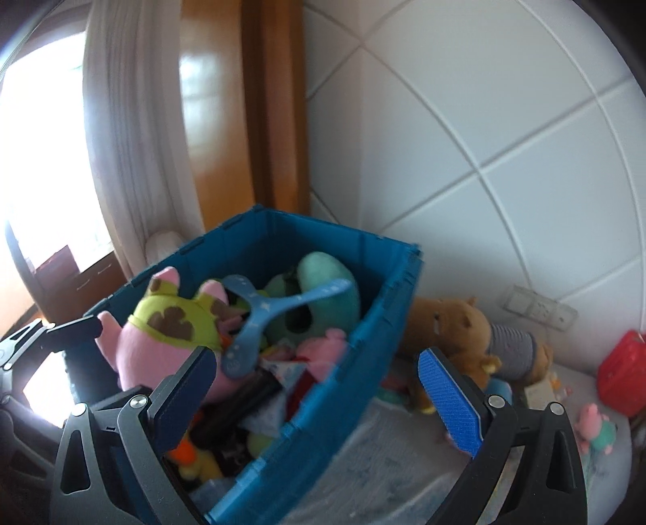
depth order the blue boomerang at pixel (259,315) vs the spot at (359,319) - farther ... spot at (359,319)
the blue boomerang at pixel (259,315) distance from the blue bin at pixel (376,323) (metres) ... 0.20
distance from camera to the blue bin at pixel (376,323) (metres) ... 0.29
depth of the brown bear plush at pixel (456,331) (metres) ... 0.47
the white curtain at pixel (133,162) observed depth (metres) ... 0.93
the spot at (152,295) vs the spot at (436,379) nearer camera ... spot at (436,379)
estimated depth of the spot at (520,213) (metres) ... 0.43
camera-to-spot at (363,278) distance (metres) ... 0.54
